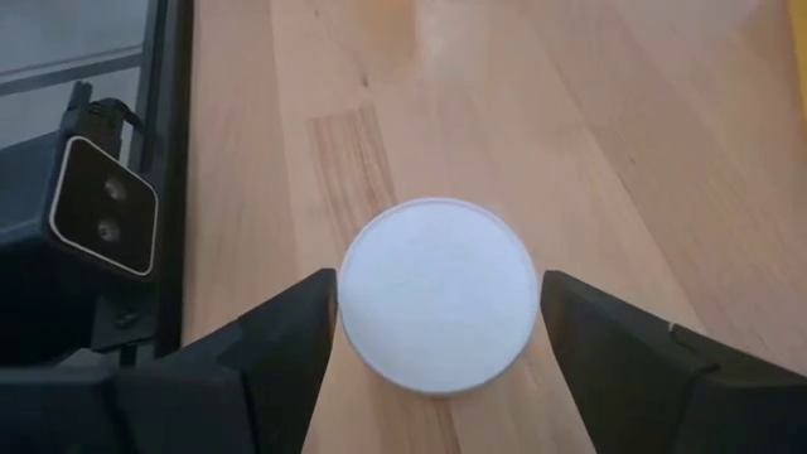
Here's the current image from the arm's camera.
1. Estimate the distance between the fingertips and the white cap.
0.6 cm
